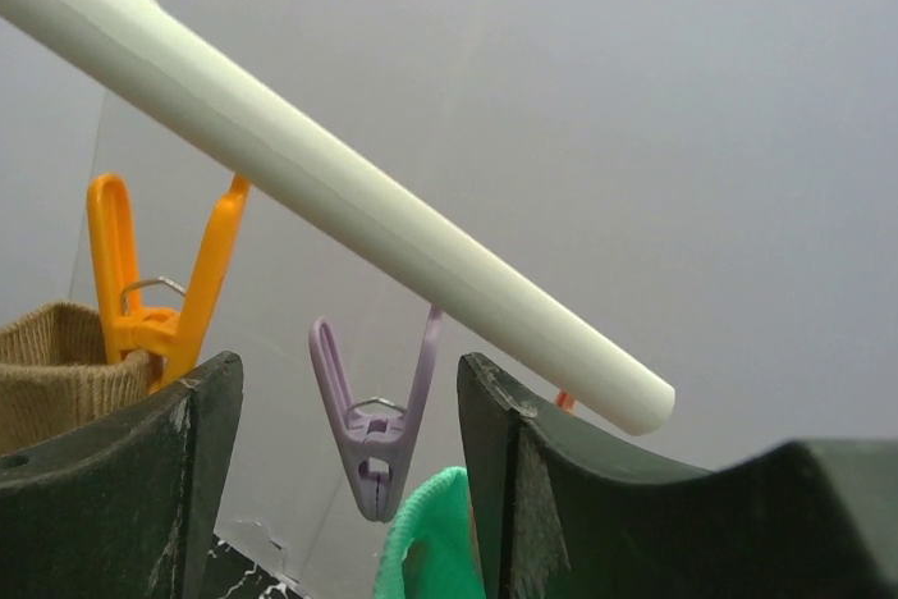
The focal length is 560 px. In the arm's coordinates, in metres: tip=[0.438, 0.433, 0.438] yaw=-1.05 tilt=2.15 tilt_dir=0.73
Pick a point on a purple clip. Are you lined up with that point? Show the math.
Purple clip: pixel (372, 433)
Spot straight below the gripper: (343, 372)
Offset right in the picture ~ 0.011 m
Offset up in the picture ~ -0.011 m
Picture right, in the arm's axes = (cos(yaw), sin(yaw)) = (cos(-1.05), sin(-1.05)) = (0.498, -0.867)
Picture up, in the arm's axes = (-sin(yaw), cos(yaw)) = (0.867, 0.498)
Move = offset right * picture right + offset up * picture up = 0.011 * (0.498, -0.867) + (-0.011) * (0.867, 0.498) = (-0.004, -0.015) m
Target = tip + move = (0.438, 0.433) + (-0.004, -0.015) = (0.434, 0.418) m
Distance to move = sqrt((-0.004)**2 + (-0.015)**2) = 0.016 m
Lined up (within 0.02 m)? 0.016 < 0.02, so yes
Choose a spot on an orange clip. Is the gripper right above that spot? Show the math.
Orange clip: pixel (150, 329)
Spot straight below the gripper: (343, 372)
Offset right in the picture ~ -0.046 m
Offset up in the picture ~ -0.023 m (as if seen from straight overhead; perspective puts the point's pixel above the landing spot)
Picture right, in the arm's axes = (cos(yaw), sin(yaw)) = (cos(-1.05), sin(-1.05)) = (0.498, -0.867)
Picture up, in the arm's axes = (-sin(yaw), cos(yaw)) = (0.867, 0.498)
Move = offset right * picture right + offset up * picture up = -0.046 * (0.498, -0.867) + (-0.023) * (0.867, 0.498) = (-0.043, 0.028) m
Target = tip + move = (0.438, 0.433) + (-0.043, 0.028) = (0.395, 0.461) m
Distance to move = sqrt((-0.043)**2 + 0.028**2) = 0.051 m
Lined up (within 0.02 m)? 0.051 >= 0.02, so no
